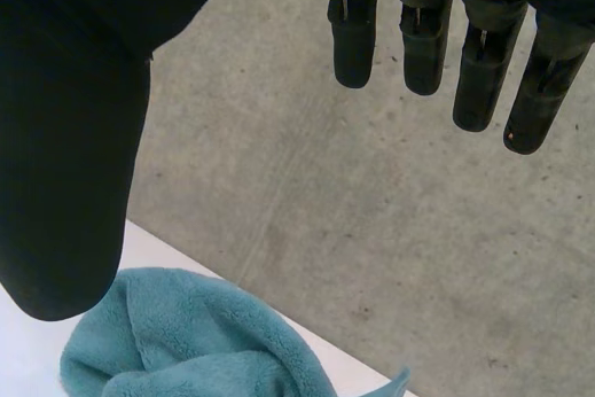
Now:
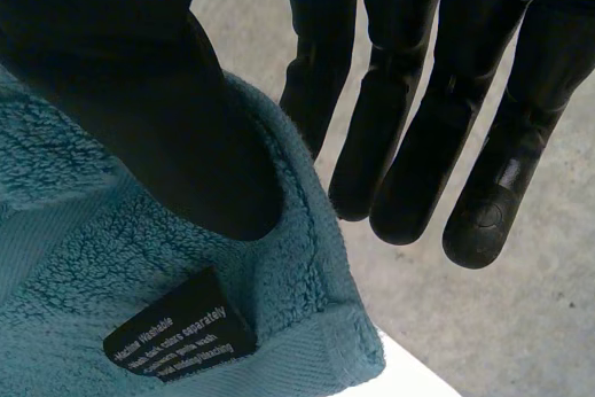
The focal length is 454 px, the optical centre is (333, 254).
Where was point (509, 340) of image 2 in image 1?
out of view
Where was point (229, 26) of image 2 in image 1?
[298, 179]
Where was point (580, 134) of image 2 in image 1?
out of view
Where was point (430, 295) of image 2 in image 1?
out of view
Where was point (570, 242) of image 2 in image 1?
out of view
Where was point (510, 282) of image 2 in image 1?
out of view
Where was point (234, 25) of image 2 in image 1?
[302, 178]
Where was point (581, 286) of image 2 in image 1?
out of view
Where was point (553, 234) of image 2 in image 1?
out of view
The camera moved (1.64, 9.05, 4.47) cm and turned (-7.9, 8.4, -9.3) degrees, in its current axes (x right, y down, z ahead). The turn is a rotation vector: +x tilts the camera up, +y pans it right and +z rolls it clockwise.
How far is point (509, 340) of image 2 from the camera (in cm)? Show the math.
In image 1: out of view, so can't triangulate
Estimated depth ≈ 66.7 cm
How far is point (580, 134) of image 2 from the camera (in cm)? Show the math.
In image 1: out of view, so can't triangulate
Estimated depth ≈ 58.7 cm
